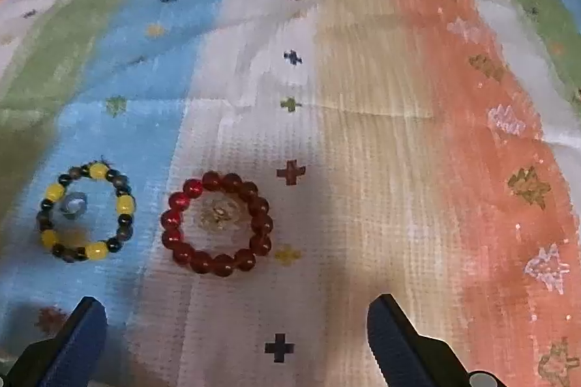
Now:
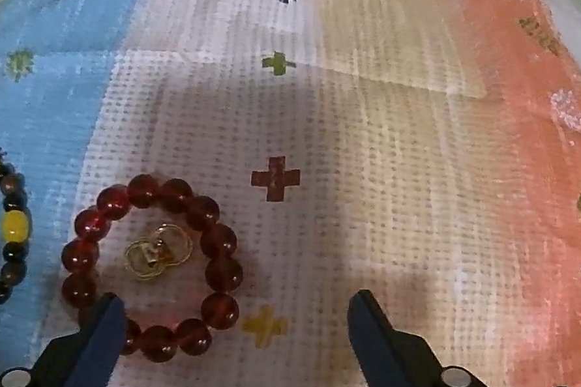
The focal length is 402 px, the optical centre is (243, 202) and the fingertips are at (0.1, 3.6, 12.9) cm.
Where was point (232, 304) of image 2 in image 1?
[267, 241]
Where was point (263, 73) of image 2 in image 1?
[281, 112]
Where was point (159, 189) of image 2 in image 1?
[221, 180]
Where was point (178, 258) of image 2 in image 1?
[234, 218]
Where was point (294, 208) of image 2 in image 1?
[303, 188]
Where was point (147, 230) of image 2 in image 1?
[214, 203]
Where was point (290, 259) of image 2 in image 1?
[301, 216]
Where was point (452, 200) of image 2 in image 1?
[405, 184]
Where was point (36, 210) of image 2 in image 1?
[138, 196]
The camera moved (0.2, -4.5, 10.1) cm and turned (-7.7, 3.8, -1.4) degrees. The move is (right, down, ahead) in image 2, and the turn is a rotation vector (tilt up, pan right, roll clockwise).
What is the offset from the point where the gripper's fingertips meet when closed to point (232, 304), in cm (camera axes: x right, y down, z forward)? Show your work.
Match in image 1: (267, 241)
Lens distortion: small
With the camera's turn undone = (267, 241) rotated by (7.7, -3.8, 1.4) degrees = (240, 187)
Parallax in y = 187 - 304 = -117 px
Pixels from centre = 187 - 202 = -15 px
Depth = (focal length · move down - pixels from centre · move ahead) / parallax = (402 · (-4.5) - (-15) · 10.1) / (-117) = (-1809 - (-151.5)) / (-117) = -1657.5 / (-117) = 14.2 cm
Right of the camera = (x - centre x) · depth / focal length = (232 - 243) · 14.2 / 402 = -0.4 cm
Down from the camera = (y - centre y) · depth / focal length = (304 - 202) · 14.2 / 402 = 3.6 cm
Offset = (right, down, depth) - fingertips = (-0.4, 3.6, 14.2) - (0.1, 3.6, 12.9) = (-0.5, 0.0, 1.3) cm
Between the fingers? maybe
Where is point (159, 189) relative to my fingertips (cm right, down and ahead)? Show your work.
Match in image 1: (221, 180)
Lens distortion: small
With the camera's turn undone = (221, 180) rotated by (7.7, -3.8, 1.4) degrees = (195, 124)
Parallax in y = 124 - 189 = -65 px
Pixels from centre = 124 - 202 = -78 px
Depth = (focal length · move down - pixels from centre · move ahead) / parallax = (402 · (-4.5) - (-78) · 10.1) / (-65) = (-1809 - (-787.8)) / (-65) = -1021.2 / (-65) = 15.7 cm
Right of the camera = (x - centre x) · depth / focal length = (159 - 243) · 15.7 / 402 = -3.3 cm
Down from the camera = (y - centre y) · depth / focal length = (189 - 202) · 15.7 / 402 = -0.5 cm
Offset = (right, down, depth) - fingertips = (-3.3, -0.5, 15.7) - (0.1, 3.6, 12.9) = (-3.4, -4.1, 2.8) cm
Between the fingers? no
